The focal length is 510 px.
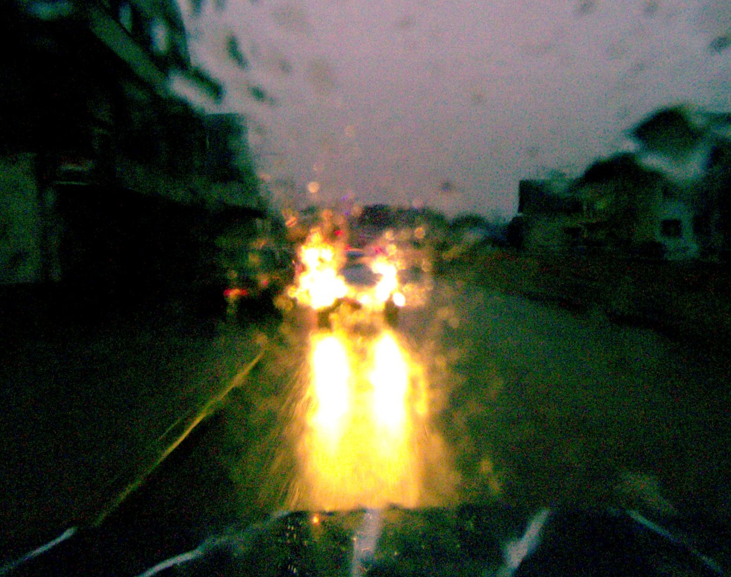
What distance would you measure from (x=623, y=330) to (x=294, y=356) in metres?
6.03

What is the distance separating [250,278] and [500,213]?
42.0m

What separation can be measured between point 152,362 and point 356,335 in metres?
4.28

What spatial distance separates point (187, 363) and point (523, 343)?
5.30 meters

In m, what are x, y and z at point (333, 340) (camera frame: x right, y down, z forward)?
(-0.65, 1.09, 10.92)

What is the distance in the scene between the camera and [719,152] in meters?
32.2

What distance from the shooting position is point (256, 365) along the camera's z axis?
766 centimetres

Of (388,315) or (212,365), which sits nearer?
(212,365)

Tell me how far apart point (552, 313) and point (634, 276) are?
189cm

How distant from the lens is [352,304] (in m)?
10.8

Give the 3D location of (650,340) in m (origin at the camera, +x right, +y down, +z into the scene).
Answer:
(4.78, 0.86, 8.44)

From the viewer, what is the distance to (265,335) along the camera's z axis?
10114mm

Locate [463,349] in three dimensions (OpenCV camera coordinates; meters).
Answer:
(1.57, 0.96, 8.07)

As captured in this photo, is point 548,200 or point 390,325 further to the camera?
point 548,200

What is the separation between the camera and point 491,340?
8.69m

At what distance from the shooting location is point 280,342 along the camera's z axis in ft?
31.4

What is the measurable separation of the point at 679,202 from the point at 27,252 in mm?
40590

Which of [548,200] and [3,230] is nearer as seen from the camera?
[3,230]

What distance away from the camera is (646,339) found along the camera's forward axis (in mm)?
8520

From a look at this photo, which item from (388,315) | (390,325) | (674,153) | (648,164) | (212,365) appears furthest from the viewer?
(648,164)

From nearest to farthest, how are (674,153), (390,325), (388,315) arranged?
(390,325), (388,315), (674,153)

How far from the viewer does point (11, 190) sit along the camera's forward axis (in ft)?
32.9

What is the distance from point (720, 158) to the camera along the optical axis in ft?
106
